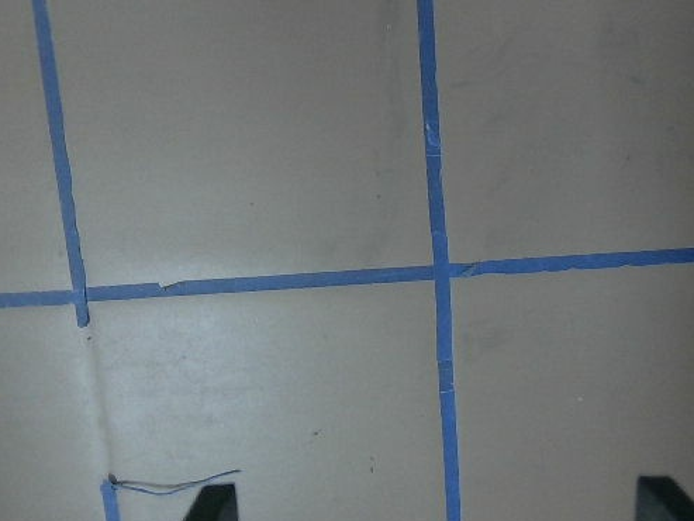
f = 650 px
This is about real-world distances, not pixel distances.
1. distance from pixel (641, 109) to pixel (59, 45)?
Estimated: 0.374 meters.
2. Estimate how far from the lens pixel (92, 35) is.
Maybe 0.427 meters.
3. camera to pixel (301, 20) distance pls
Depth: 0.415 meters.
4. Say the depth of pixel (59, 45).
Around 0.430 meters.
